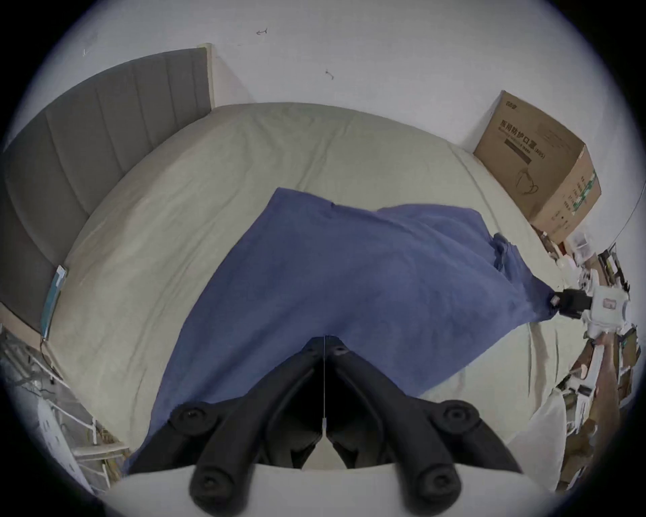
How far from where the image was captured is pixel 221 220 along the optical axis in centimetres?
25.0

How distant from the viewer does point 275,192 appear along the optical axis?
29.6 cm

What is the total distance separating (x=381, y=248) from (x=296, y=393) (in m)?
0.222

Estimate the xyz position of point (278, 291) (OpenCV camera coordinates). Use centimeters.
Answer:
(-4.9, 3.5, 20.4)

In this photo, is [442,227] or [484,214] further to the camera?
[484,214]

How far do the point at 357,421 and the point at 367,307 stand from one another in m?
0.149

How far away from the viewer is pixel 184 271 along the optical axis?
7.77 inches

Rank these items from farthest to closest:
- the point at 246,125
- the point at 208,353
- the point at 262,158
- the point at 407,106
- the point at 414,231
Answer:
1. the point at 407,106
2. the point at 246,125
3. the point at 262,158
4. the point at 414,231
5. the point at 208,353

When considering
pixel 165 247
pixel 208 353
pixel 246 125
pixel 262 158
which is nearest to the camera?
pixel 208 353

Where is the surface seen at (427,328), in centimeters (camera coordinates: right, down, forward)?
(12.7, 8.3, 20.2)

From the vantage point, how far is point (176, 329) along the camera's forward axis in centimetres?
15.9

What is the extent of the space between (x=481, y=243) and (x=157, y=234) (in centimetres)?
58.1

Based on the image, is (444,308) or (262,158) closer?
(444,308)

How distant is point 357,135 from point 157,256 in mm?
590

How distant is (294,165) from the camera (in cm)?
35.1

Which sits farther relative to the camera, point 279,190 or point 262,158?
point 262,158

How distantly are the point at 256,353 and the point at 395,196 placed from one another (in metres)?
0.340

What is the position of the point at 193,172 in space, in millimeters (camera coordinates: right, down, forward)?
(-271, -182, 314)

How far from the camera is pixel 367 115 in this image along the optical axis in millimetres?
718

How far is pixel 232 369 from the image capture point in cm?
14.9

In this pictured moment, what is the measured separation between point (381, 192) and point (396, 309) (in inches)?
8.83

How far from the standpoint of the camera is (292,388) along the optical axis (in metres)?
0.064

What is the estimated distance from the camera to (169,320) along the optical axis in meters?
0.161
